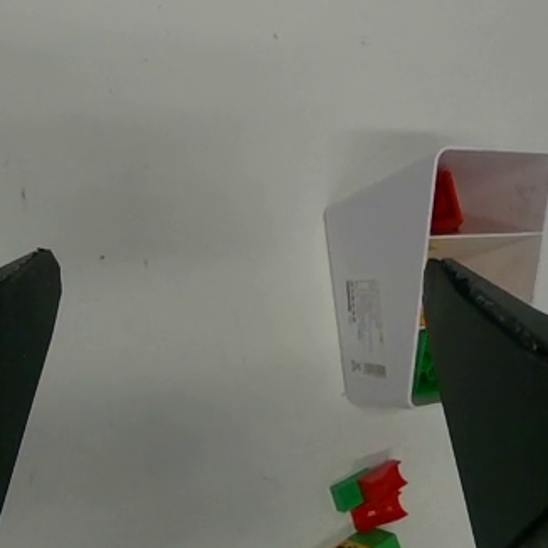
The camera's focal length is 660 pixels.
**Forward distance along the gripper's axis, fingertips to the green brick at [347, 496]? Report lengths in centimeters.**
About 3.7 centimeters.

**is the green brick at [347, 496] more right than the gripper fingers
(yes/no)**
Yes.

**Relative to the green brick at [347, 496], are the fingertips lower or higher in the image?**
Higher.

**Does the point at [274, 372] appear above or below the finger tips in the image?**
Below.

